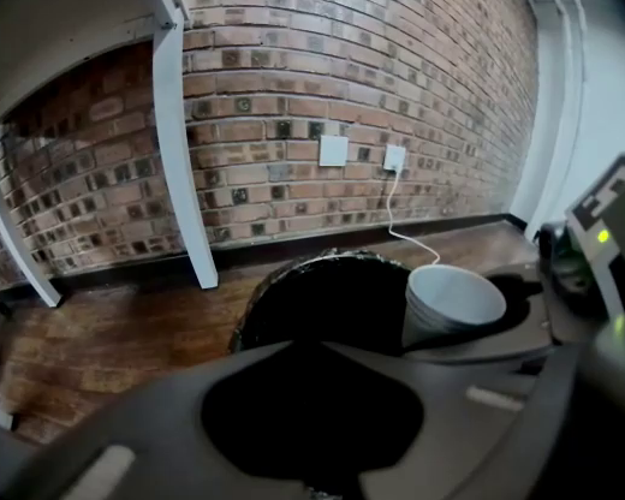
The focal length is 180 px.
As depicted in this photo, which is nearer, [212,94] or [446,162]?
[212,94]

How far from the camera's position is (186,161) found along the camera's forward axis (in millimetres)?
315

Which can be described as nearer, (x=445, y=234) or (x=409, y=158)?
(x=409, y=158)

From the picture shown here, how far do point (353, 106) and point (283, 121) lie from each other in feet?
0.70

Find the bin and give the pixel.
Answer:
(319,274)

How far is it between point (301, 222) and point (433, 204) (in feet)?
2.22

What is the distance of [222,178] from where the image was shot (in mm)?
423

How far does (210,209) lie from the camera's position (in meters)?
0.46

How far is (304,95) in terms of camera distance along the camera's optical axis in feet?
1.25

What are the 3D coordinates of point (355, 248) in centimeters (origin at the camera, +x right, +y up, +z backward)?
(17.5, 0.8, -73.6)

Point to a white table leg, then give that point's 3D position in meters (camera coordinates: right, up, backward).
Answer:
[176, 150], at (-0.272, 0.204, -0.280)

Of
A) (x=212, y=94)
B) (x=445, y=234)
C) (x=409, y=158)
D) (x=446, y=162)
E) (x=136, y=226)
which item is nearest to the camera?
(x=212, y=94)

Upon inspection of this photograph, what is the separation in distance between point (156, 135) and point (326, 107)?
1.430ft

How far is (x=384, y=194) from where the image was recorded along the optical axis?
65.0 cm

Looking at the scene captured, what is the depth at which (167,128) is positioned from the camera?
0.819 ft

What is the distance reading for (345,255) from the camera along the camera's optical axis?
0.728 feet

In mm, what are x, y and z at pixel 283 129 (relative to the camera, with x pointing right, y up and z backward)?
(-71, 314, -413)

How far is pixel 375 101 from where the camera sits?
0.45 m

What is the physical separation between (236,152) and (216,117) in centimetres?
9.8
